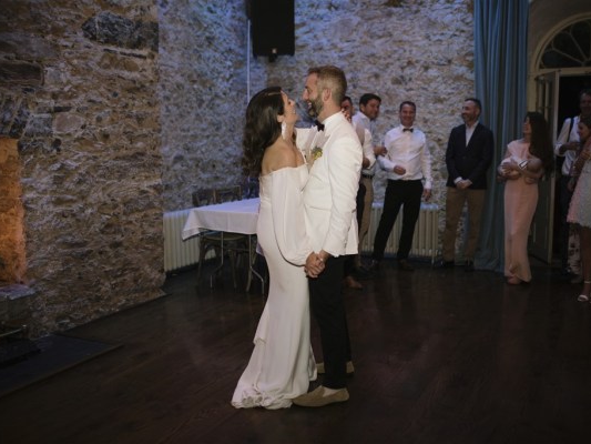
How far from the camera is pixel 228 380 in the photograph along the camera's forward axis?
3.46m

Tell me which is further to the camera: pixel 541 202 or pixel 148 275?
pixel 541 202

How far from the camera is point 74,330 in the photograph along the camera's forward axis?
4425mm

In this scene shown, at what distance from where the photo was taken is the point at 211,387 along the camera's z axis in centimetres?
335

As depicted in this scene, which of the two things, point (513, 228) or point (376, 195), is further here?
point (376, 195)

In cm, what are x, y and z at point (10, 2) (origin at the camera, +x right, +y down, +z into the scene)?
(-191, -147, 391)

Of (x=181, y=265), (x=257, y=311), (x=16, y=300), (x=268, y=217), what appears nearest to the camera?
(x=268, y=217)

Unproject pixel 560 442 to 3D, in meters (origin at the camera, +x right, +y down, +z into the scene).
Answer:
(1.24, 1.03, 2.67)

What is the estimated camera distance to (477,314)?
472 centimetres

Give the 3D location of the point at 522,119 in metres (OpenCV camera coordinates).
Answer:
(2.47, -1.12, 6.22)

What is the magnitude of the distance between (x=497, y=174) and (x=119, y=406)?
465cm

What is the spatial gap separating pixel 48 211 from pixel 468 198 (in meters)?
4.30

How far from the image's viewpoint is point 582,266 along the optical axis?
5351 millimetres

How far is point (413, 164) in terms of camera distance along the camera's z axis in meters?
6.25

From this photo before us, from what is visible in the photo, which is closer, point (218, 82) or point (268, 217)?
point (268, 217)

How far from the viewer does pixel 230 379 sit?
347cm

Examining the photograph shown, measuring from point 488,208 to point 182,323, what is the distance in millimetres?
3713

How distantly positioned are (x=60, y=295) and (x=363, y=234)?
9.65 ft

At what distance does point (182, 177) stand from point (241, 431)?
4.17 m

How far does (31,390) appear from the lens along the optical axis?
133 inches

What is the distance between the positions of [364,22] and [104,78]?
3.65 metres

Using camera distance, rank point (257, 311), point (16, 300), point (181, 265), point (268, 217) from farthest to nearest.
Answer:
point (181, 265), point (257, 311), point (16, 300), point (268, 217)

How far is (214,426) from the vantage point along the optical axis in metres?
2.88
